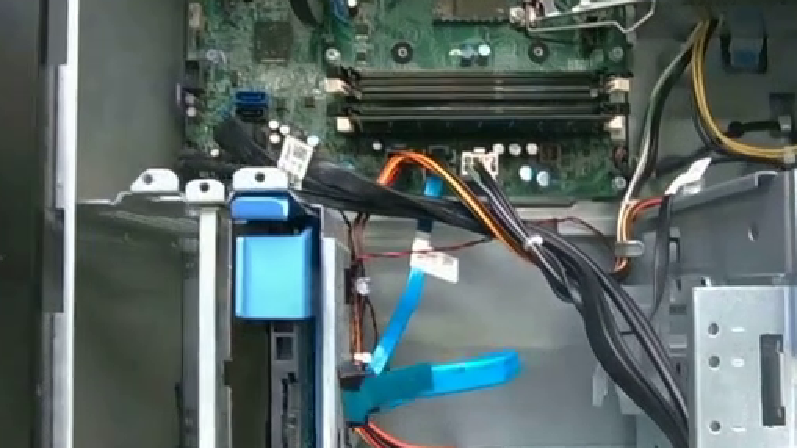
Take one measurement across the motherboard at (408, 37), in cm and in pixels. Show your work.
Actual size ≈ 24.2 cm
Opposite edges: (189, 35), (627, 39)
Size in the image = √((627 - 189)² + (39 - 35)²) = 438 px
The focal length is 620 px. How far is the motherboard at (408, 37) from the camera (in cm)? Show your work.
Depth = focal length · actual size / size in the image = 620 · 24.2 / 438 = 34.3 cm
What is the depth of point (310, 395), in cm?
21.0
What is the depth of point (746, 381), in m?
0.191
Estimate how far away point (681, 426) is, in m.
0.222
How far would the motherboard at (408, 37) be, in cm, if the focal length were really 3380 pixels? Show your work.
Depth = focal length · actual size / size in the image = 3380 · 24.2 / 438 = 186.7 cm
